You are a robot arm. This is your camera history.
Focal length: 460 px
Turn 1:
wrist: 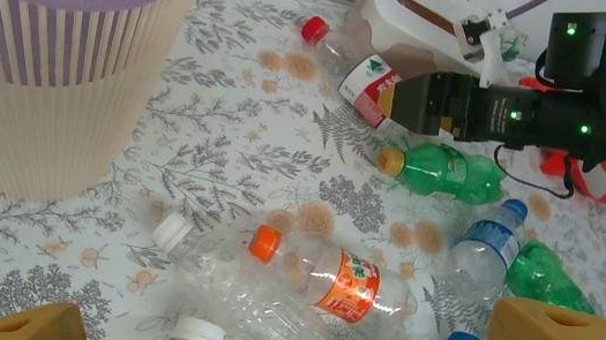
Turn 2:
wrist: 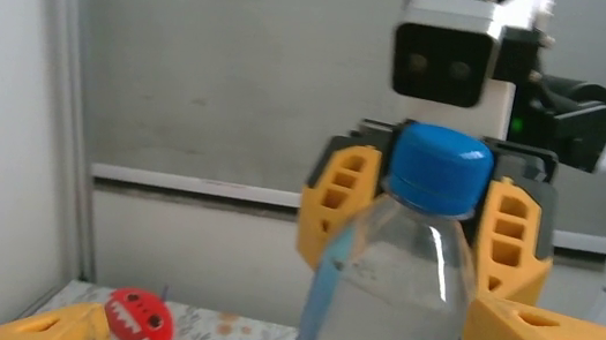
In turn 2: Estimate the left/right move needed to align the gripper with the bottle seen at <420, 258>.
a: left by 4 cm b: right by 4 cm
b
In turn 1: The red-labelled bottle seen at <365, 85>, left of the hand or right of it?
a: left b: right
b
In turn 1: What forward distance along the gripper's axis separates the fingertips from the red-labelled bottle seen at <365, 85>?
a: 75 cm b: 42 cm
b
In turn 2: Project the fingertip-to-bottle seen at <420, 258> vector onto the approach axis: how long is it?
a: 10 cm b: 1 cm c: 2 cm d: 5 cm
d
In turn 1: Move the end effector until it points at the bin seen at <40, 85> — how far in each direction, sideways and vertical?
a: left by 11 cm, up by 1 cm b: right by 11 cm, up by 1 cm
a
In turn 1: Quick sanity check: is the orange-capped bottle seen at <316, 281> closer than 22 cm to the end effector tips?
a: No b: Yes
a
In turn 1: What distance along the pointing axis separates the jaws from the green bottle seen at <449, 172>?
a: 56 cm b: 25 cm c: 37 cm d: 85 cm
c
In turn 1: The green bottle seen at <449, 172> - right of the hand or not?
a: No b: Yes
b
